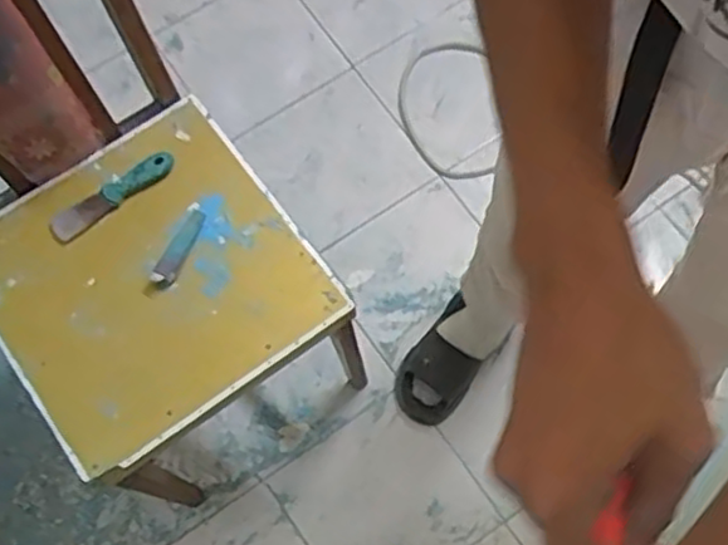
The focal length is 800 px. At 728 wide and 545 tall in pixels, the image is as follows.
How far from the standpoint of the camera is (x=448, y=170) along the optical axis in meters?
1.553

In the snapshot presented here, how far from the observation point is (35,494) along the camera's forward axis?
1332 mm

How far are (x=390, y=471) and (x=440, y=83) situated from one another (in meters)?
0.772

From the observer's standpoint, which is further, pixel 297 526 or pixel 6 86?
pixel 297 526

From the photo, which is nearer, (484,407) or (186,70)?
(484,407)

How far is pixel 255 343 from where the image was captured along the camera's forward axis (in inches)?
39.39

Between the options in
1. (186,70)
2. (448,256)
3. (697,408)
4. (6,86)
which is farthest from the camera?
(186,70)

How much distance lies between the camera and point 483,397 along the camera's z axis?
1.384 m

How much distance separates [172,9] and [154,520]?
1000mm

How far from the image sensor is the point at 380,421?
1.377 metres

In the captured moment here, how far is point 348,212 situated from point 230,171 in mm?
439

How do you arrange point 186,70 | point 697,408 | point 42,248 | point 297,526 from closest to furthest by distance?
point 697,408
point 42,248
point 297,526
point 186,70

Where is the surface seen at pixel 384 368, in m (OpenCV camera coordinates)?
(0.037, 0.173, 1.402)

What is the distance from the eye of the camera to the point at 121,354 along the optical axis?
100.2 centimetres

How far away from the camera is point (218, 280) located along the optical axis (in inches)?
41.02

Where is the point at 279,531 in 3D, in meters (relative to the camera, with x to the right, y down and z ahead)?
(-0.141, 0.437, 1.307)

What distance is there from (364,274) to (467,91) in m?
0.432

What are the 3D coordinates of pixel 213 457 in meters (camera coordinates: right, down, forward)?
(-0.256, 0.318, 1.346)

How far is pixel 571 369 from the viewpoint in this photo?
0.300m

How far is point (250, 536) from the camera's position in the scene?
130.7cm

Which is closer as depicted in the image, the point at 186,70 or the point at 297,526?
the point at 297,526

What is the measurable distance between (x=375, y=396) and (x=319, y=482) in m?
0.178

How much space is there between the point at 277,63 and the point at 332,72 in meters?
0.111
